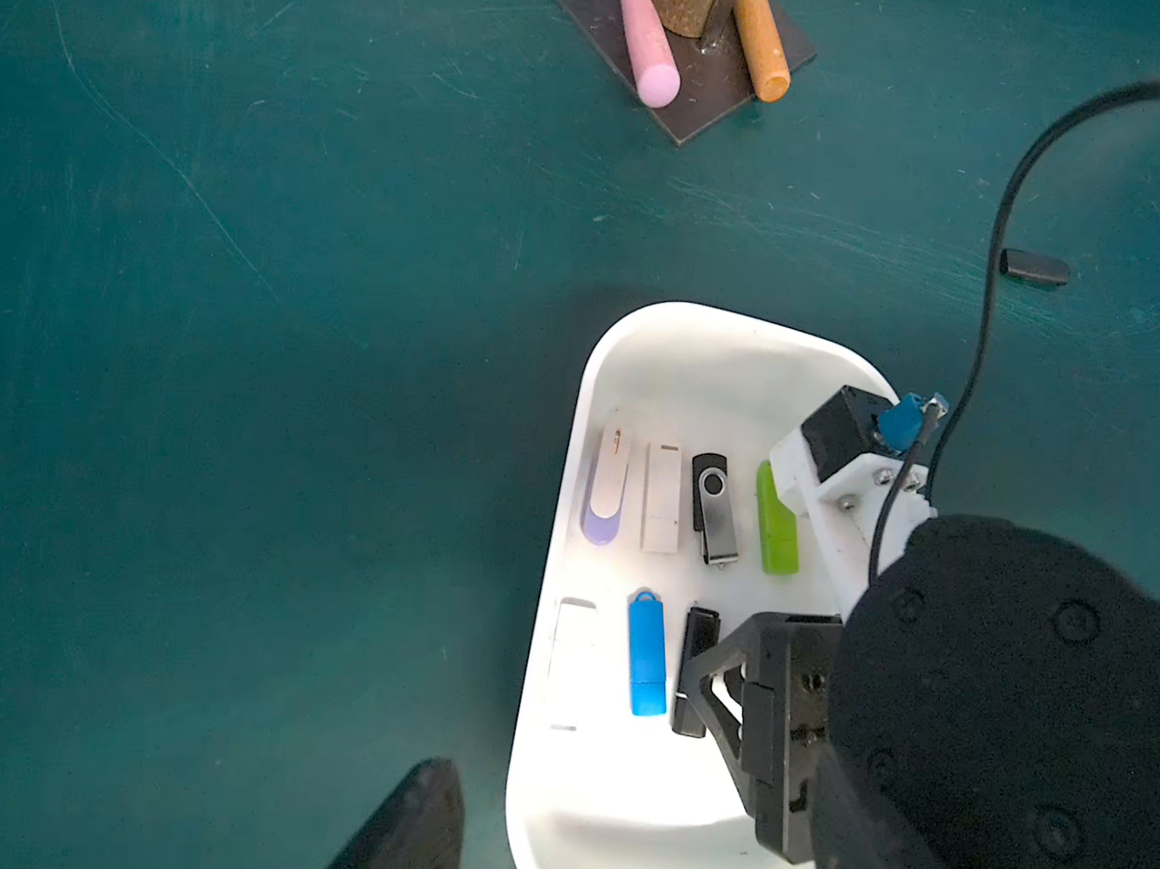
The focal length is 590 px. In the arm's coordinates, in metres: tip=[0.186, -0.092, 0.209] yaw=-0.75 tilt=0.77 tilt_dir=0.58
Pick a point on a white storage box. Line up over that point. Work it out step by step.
White storage box: at (608, 809)
Spot straight below the gripper: (550, 645)
Gap right in the image ≈ 0.030 m
Gap up in the image ≈ -0.068 m
Image right, in the arm's axes = (cos(yaw), sin(yaw)) = (cos(-0.75), sin(-0.75)) = (0.732, -0.682)
Image up, in the arm's axes = (-sin(yaw), cos(yaw)) = (0.682, 0.732)
Move = gap right × image right + gap up × image up = 0.030 × (0.732, -0.682) + (-0.068) × (0.682, 0.732) = (-0.024, -0.070) m
Goal = tip + move = (0.186, -0.092) + (-0.024, -0.070) = (0.162, -0.162) m
Distance to move = √((-0.024)² + (-0.070)²) = 0.074 m
Lined up already (within 0.02 m)? 0.074 ≥ 0.02, so no
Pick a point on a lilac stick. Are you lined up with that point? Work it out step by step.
Lilac stick: at (608, 489)
Spot straight below the gripper: (550, 645)
Gap right in the image ≈ 0.026 m
Gap up in the image ≈ 0.068 m
Image right, in the arm's axes = (cos(yaw), sin(yaw)) = (cos(-0.75), sin(-0.75)) = (0.732, -0.682)
Image up, in the arm's axes = (-sin(yaw), cos(yaw)) = (0.682, 0.732)
Move = gap right × image right + gap up × image up = 0.026 × (0.732, -0.682) + 0.068 × (0.682, 0.732) = (0.065, 0.032) m
Goal = tip + move = (0.186, -0.092) + (0.065, 0.032) = (0.251, -0.060) m
Distance to move = √(0.065² + 0.032²) = 0.072 m
Lined up (within 0.02 m)? 0.072 ≥ 0.02, so no
